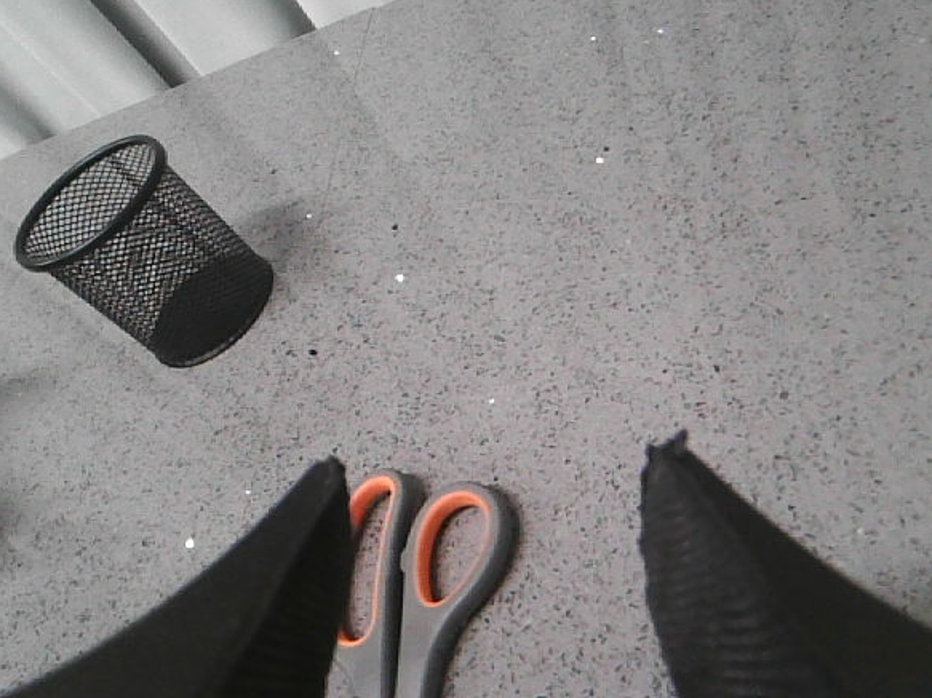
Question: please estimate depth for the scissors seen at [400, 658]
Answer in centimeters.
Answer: 27.3

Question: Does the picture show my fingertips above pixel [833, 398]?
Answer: no

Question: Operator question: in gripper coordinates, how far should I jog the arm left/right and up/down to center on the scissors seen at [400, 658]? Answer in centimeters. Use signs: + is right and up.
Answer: (-3.4, -14.2)

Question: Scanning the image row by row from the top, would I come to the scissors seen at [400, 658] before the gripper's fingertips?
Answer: no

